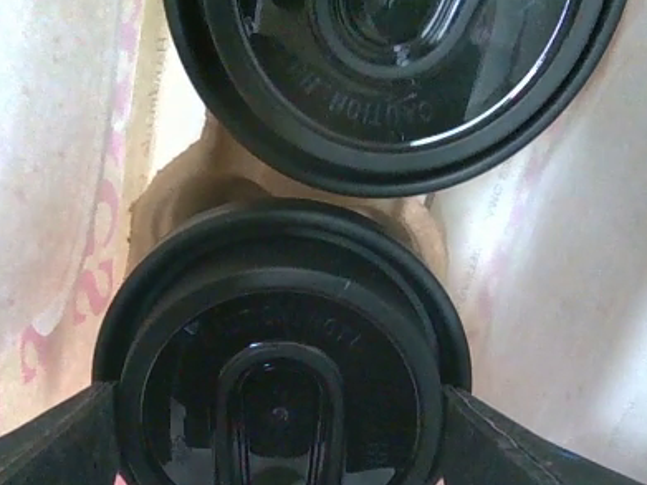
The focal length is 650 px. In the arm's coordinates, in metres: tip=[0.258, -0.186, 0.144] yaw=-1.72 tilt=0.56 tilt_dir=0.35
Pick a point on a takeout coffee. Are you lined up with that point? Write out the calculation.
Takeout coffee: at (277, 391)
Spot straight below the gripper: (278, 400)
Error right in the image ≈ 0.001 m
Error up in the image ≈ 0.005 m
Image right, in the arm's axes = (cos(yaw), sin(yaw)) = (cos(-1.72), sin(-1.72)) = (-0.149, -0.989)
Image up, in the arm's axes = (-sin(yaw), cos(yaw)) = (0.989, -0.149)
Move = error right × image right + error up × image up = 0.001 × (-0.149, -0.989) + 0.005 × (0.989, -0.149) = (0.005, -0.002) m
Target = tip + move = (0.258, -0.186) + (0.005, -0.002) = (0.263, -0.188) m
Length of the move = √(0.005² + (-0.002)²) = 0.005 m
Lined up (within 0.02 m)? 0.005 < 0.02, so yes
